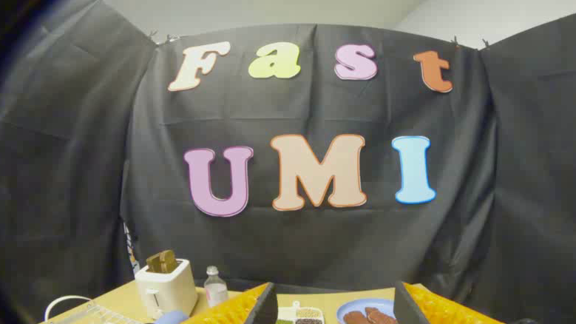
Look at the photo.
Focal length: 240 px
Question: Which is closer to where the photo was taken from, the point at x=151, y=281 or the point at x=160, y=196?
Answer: the point at x=151, y=281

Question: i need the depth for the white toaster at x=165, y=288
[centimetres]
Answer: 48.6 cm

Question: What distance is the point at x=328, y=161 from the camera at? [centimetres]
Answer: 90.3 cm

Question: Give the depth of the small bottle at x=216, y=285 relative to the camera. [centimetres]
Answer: 52.4 cm

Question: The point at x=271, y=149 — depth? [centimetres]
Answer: 94.2 cm

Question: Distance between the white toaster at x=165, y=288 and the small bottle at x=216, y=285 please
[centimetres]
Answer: 14.6 cm

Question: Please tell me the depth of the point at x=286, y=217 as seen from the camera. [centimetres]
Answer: 88.1 cm

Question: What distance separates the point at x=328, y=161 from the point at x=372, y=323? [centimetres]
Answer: 65.1 cm

